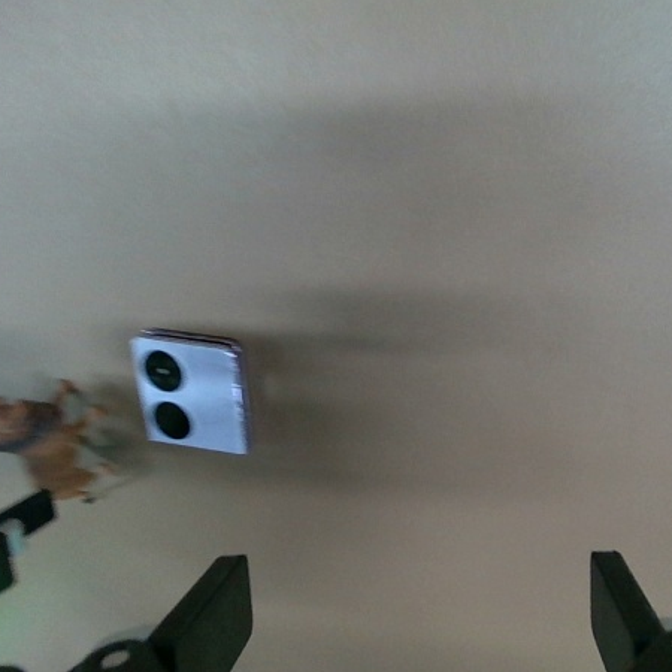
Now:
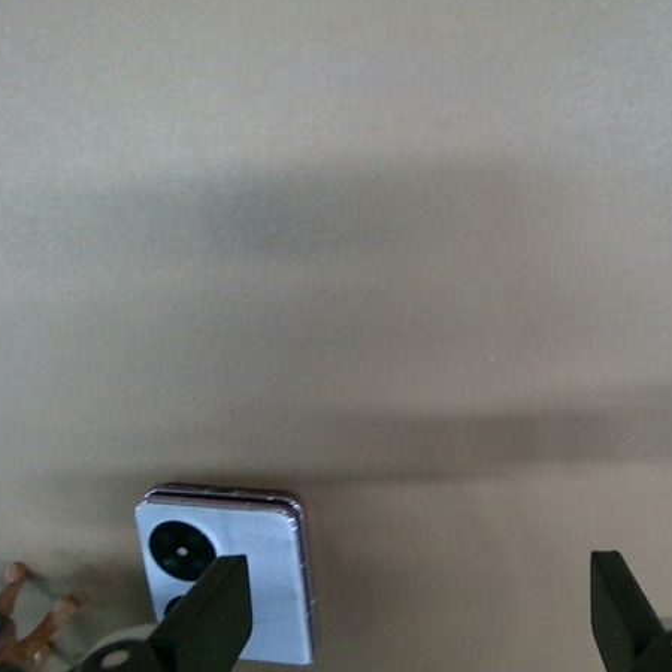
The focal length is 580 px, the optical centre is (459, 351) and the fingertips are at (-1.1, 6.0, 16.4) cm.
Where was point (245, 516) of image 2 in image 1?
[203, 350]
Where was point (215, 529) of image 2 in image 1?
[185, 358]
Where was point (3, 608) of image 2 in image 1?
[56, 404]
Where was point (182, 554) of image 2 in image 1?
[164, 373]
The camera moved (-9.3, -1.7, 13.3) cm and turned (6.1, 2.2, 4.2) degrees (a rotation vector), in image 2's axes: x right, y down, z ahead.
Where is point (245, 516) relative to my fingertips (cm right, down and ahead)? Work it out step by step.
In image 1: (203, 350)
Lens distortion: small
With the camera's turn undone = (203, 350) rotated by (-6.1, -2.2, -4.2) degrees = (177, 433)
Shift in y = 433 - 516 = -83 px
Pixels from centre = 433 - 351 = 82 px
Depth = (focal length · move down - pixels from centre · move ahead) / shift = (580 · (-1.7) - 82 · 13.3) / (-83) = (-986 - 1090.6) / (-83) = -2076.6 / (-83) = 25.0 cm
Right of the camera = (x - centre x) · depth / focal length = (245 - 459) · 25.0 / 580 = -9.2 cm
Down from the camera = (y - centre y) · depth / focal length = (516 - 351) · 25.0 / 580 = 7.1 cm
From the fingertips = (right, down, depth) - fingertips = (-9.2, 7.1, 25.0) - (-1.1, 6.0, 16.4) = (-8.1, 1.1, 8.6) cm
If I closed now, would that point be between the fingertips? no
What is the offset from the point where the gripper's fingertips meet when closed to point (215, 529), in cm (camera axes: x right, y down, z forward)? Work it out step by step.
In image 1: (185, 358)
Lens distortion: small
With the camera's turn undone = (185, 358) rotated by (-6.1, -2.2, -4.2) degrees = (158, 442)
Shift in y = 442 - 529 = -87 px
Pixels from centre = 442 - 351 = 91 px
Depth = (focal length · move down - pixels from centre · move ahead) / shift = (580 · (-1.7) - 91 · 13.3) / (-87) = (-986 - 1210.3) / (-87) = -2196.3 / (-87) = 25.2 cm
Right of the camera = (x - centre x) · depth / focal length = (215 - 459) · 25.2 / 580 = -10.6 cm
Down from the camera = (y - centre y) · depth / focal length = (529 - 351) · 25.2 / 580 = 7.7 cm
From the fingertips = (right, down, depth) - fingertips = (-10.6, 7.7, 25.2) - (-1.1, 6.0, 16.4) = (-9.5, 1.7, 8.8) cm
If I closed now, would that point be between the fingertips? no
